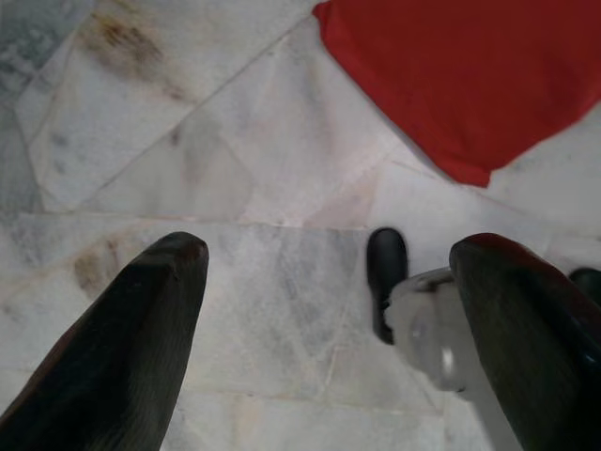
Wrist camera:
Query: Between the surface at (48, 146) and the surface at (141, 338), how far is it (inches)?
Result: Approximately 30.8 inches
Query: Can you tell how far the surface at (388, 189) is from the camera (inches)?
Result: Approximately 24.7 inches
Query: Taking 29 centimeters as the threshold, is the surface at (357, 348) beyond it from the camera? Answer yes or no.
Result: Yes
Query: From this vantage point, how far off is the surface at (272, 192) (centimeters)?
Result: Approximately 65.2 centimeters
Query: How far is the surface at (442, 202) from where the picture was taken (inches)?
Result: Approximately 24.5 inches
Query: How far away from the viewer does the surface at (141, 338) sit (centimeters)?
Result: Approximately 6.1 centimeters
